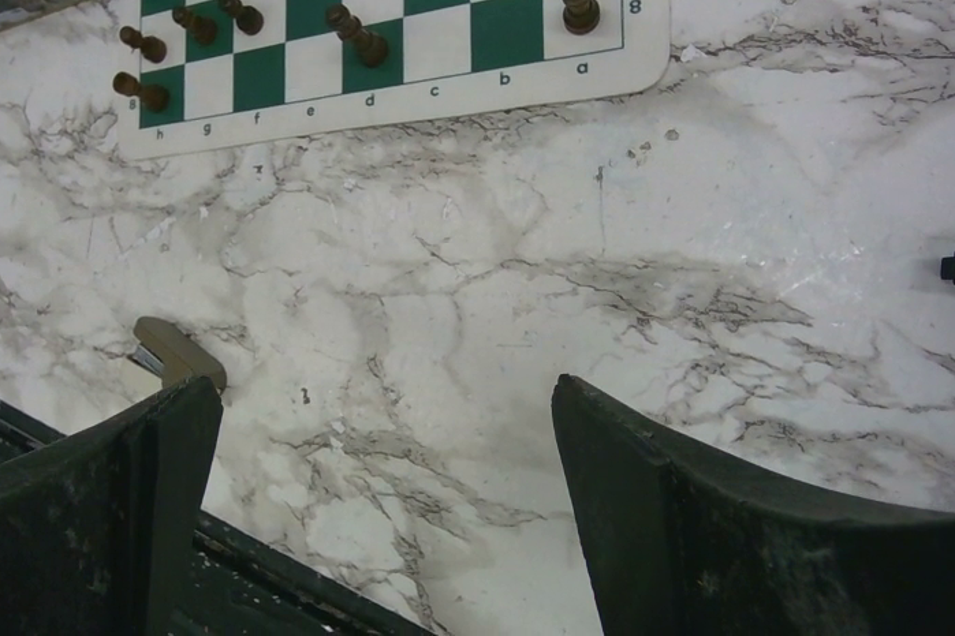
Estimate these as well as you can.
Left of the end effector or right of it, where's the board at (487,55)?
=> Going by the photo, right.
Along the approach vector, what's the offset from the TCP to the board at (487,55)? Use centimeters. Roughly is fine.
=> About 21 cm.
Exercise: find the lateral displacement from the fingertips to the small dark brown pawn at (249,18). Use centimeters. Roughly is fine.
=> 8 cm to the left, more or less.
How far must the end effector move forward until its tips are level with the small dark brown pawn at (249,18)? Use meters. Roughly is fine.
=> It's 0.27 m.
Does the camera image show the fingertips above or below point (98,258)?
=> In the camera image, the fingertips are below point (98,258).
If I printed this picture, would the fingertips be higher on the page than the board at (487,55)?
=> No.
